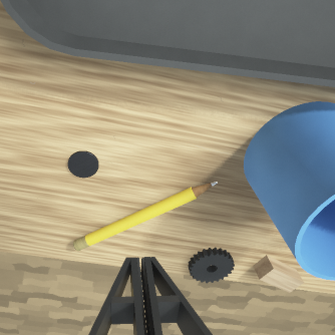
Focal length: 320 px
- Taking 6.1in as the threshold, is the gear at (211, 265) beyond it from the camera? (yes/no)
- yes
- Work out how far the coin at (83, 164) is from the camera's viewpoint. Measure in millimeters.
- About 233mm.
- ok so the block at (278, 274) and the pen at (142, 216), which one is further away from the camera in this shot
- The block.
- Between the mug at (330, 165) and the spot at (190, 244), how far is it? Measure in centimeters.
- approx 15.1cm
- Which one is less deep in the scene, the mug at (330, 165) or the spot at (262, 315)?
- That would be the mug at (330, 165).
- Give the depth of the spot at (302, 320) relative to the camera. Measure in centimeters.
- 194.8cm, roughly.
